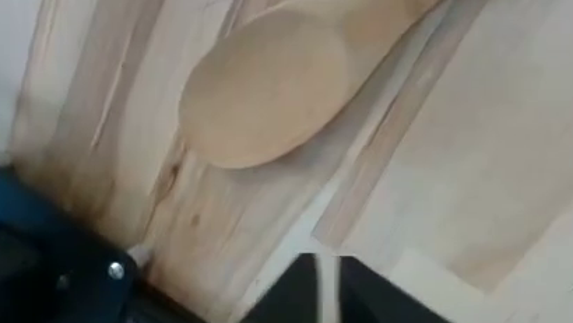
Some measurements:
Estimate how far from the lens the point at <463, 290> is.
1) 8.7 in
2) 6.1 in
1
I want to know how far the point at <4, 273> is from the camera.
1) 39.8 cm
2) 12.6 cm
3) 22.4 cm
3
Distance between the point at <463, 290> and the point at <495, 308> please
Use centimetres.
1.8 cm
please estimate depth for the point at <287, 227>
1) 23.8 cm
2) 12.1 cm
1
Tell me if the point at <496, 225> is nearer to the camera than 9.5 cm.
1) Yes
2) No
2
